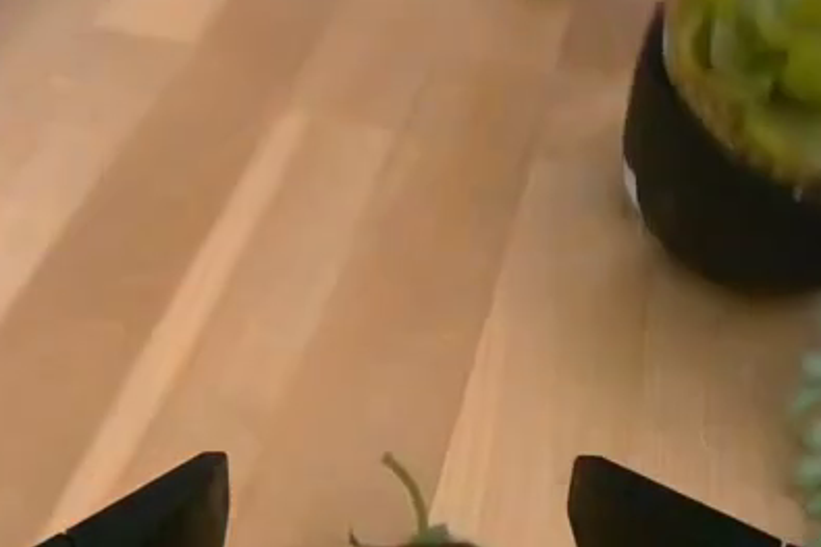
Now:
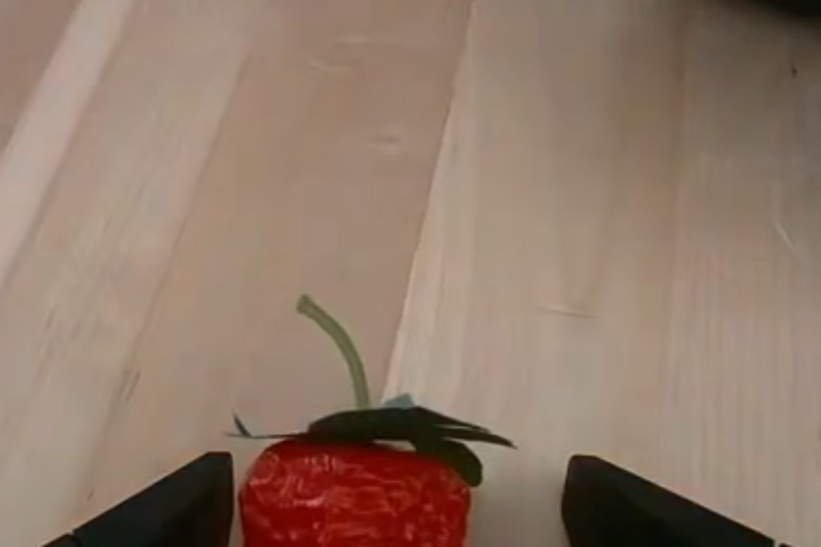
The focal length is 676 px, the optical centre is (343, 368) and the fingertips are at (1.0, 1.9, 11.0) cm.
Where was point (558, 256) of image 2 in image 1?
[551, 437]
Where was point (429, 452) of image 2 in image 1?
out of view
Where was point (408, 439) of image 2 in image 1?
out of view
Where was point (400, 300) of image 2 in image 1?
[442, 455]
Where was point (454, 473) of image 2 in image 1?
out of view
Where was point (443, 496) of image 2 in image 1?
out of view
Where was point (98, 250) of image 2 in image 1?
[230, 394]
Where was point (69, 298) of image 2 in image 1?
[210, 424]
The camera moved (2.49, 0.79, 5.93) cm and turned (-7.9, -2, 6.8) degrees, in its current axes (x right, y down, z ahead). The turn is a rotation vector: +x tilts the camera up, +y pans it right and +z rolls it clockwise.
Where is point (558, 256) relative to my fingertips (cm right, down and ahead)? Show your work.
In image 1: (551, 437)
Lens distortion: small
With the camera's turn undone = (551, 437) rotated by (7.9, 2, -6.8) degrees = (578, 317)
Shift in y = 317 - 256 = 61 px
Pixels from centre = 317 - 368 = -51 px
Depth = (focal length × move down - pixels from centre × move ahead) / shift = (676 × 0.79 - (-51) × 5.93) / 61 = (534.04 - (-302.43)) / 61 = 836.47 / 61 = 13.7 cm
Right of the camera = (x - centre x) × depth / focal length = (558 - 343) × 13.7 / 676 = 4.4 cm
Down from the camera = (y - centre y) × depth / focal length = (256 - 368) × 13.7 / 676 = -2.3 cm
Offset = (right, down, depth) - fingertips = (4.4, -2.3, 13.7) - (1.0, 1.9, 11.0) = (3.4, -4.2, 2.7) cm
Between the fingers? no
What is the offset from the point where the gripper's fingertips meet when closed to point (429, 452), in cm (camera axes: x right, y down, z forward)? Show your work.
In image 1: out of view, so can't triangulate
Depth ≈ 10.1 cm
Right of the camera = (x - centre x) × depth / focal length = (429 - 343) × 10.1 / 676 = 1.3 cm
Down from the camera = (y - centre y) × depth / focal length = (452 - 368) × 10.1 / 676 = 1.3 cm
Offset = (right, down, depth) - fingertips = (1.3, 1.3, 10.1) - (1.0, 1.9, 11.0) = (0.3, -0.6, -0.9) cm
Between the fingers? yes
